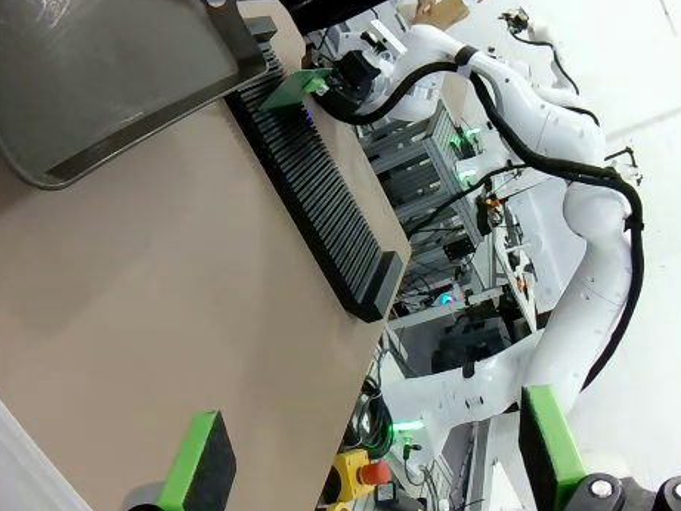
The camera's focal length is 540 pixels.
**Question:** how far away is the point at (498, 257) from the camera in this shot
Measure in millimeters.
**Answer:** 2669 mm

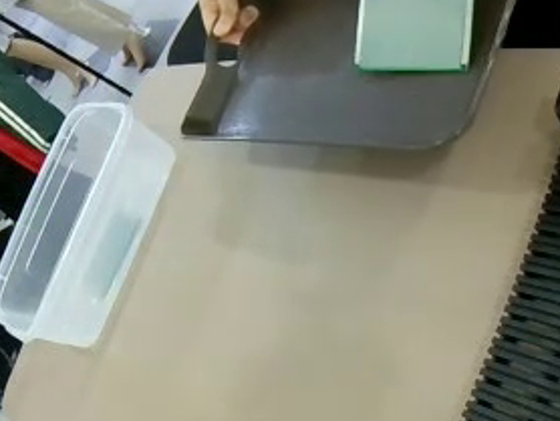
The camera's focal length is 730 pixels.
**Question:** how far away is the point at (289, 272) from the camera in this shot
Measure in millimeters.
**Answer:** 708 mm

